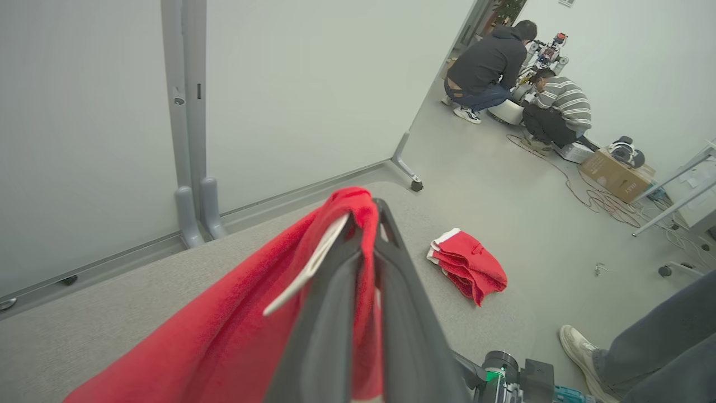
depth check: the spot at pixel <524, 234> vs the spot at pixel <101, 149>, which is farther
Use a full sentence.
Of the pair the spot at pixel <524, 234> and the spot at pixel <101, 149>, the one farther out is the spot at pixel <524, 234>.

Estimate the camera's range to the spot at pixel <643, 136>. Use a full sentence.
From the lens, the spot at pixel <643, 136> is about 2.69 m away.

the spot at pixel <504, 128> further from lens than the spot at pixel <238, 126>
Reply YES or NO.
YES

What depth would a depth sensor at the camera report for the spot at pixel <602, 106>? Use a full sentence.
As far as I can tell, the spot at pixel <602, 106> is 2.84 m from the camera.

